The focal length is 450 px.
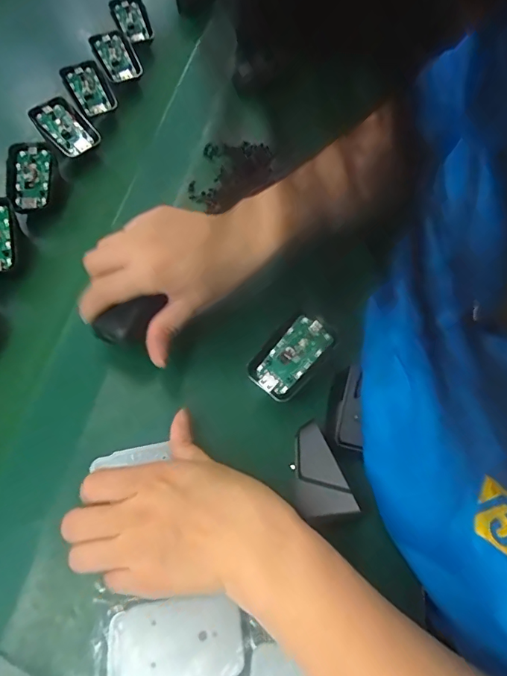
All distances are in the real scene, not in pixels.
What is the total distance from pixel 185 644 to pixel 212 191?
0.381 metres

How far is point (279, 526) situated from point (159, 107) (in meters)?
0.508

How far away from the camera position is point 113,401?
13.61 inches

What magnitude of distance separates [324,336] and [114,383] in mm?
169

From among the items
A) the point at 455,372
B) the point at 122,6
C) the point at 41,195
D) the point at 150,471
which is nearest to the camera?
the point at 455,372

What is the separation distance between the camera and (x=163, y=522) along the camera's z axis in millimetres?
249

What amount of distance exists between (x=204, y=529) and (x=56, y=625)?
0.121m

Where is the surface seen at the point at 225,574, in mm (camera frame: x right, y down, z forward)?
(-15, 124, 237)

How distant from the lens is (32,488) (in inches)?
12.20

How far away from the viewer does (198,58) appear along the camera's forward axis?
59.4 centimetres

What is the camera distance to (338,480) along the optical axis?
281mm

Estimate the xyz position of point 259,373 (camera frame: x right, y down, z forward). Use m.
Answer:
(0.005, 0.027, 0.343)

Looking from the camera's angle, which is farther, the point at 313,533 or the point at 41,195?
the point at 41,195

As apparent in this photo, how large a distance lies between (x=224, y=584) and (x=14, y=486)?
17.1 cm

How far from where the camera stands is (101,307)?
0.320 m

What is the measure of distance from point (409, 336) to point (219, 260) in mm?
148

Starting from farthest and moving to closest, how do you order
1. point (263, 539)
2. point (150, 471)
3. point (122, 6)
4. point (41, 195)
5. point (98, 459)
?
point (122, 6)
point (41, 195)
point (98, 459)
point (150, 471)
point (263, 539)

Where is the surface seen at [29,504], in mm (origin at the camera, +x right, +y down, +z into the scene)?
(-151, 112, 304)

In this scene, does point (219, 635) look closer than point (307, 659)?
No

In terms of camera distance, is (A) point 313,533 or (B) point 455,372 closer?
(B) point 455,372

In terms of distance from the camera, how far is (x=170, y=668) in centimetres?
25.6

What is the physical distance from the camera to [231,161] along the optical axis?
0.484 meters

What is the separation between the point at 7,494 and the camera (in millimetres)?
311
